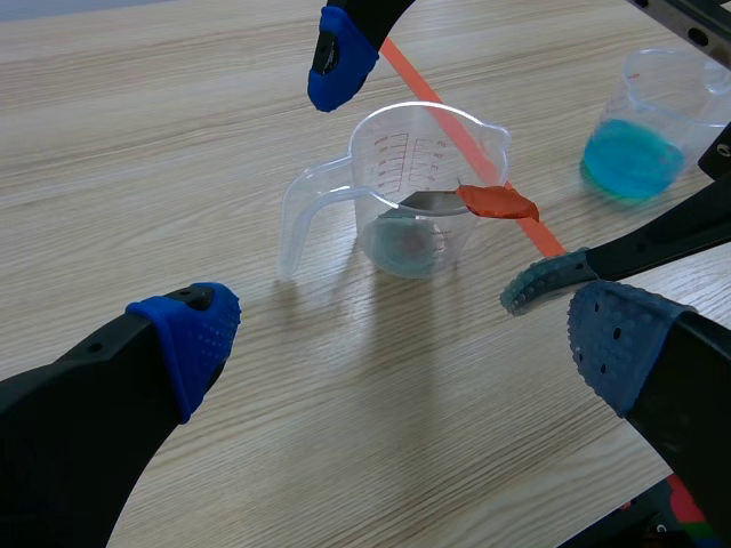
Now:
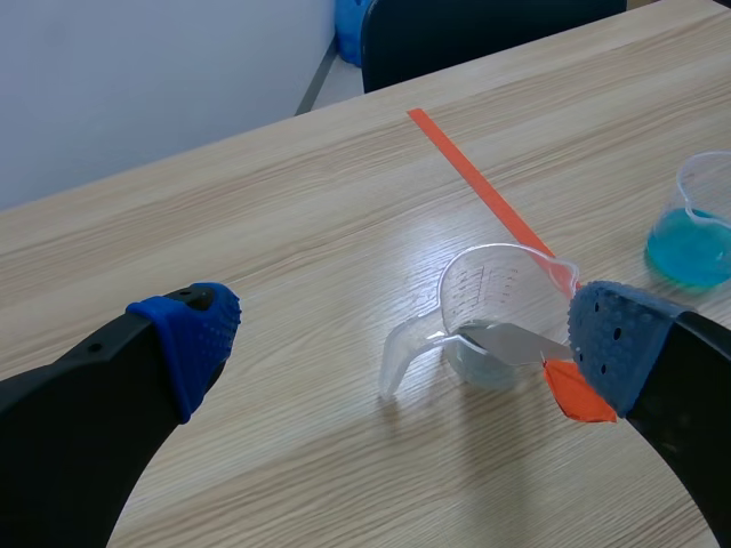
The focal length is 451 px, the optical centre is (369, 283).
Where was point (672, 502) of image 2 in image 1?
[585, 401]
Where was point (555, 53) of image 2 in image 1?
out of view
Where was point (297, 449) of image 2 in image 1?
hidden
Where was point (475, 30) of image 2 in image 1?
out of view
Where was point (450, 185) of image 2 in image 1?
[385, 80]
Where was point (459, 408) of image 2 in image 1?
[368, 297]
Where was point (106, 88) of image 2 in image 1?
out of view
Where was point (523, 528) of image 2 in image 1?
[426, 422]
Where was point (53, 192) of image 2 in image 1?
out of view
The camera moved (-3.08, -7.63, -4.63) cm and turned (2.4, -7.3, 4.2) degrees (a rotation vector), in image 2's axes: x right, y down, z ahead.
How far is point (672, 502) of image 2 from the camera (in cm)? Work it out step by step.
In image 1: (585, 401)
Lens distortion: small
With the camera's turn undone = (585, 401) rotated by (-2.4, 7.3, -4.2) degrees = (674, 411)
Disparity in y = 411 − 502 = -91 px
Pixels from centre = 411 − 283 = 128 px
Depth = (focal length × move down − pixels from centre × move ahead) ÷ disparity = (451 × (-7.63) − 128 × (-4.63)) ÷ (-91) = (-3441.13 − (-592.64)) ÷ (-91) = -2848.49 ÷ (-91) = 31.3 cm
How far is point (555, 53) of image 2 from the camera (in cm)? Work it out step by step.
In image 1: out of view, so can't triangulate
Estimated depth ≈ 62.7 cm
